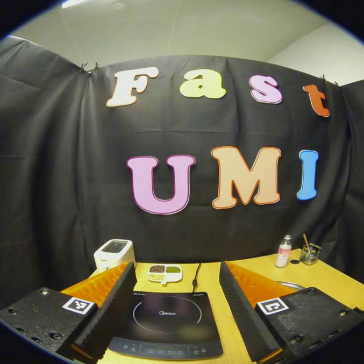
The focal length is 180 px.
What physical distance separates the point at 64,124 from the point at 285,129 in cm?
110.4

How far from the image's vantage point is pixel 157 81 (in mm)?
729

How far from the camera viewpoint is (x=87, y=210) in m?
0.72

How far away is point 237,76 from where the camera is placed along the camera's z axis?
0.72m

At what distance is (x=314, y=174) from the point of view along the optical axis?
0.70 meters

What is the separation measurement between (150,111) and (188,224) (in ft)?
2.02

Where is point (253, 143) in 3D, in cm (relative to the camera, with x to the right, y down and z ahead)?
(33.4, -20.3, 73.1)

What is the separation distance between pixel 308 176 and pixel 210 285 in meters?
0.75

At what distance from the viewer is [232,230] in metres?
0.75

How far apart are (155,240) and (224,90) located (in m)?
0.90

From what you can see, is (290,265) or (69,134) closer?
(290,265)

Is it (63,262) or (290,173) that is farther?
(290,173)

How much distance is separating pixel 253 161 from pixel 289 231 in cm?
46.6

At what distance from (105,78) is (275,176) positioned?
1.08 m

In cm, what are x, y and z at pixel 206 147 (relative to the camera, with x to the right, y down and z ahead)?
(10.7, -17.3, 73.8)

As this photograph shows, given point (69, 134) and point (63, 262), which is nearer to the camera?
point (63, 262)

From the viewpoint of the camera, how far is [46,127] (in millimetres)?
565

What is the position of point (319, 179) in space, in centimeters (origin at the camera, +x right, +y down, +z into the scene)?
(74.4, -2.5, 70.8)

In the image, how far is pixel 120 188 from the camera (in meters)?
0.74

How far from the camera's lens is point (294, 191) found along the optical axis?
72.9 centimetres

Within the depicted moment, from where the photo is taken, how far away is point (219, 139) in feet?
2.43
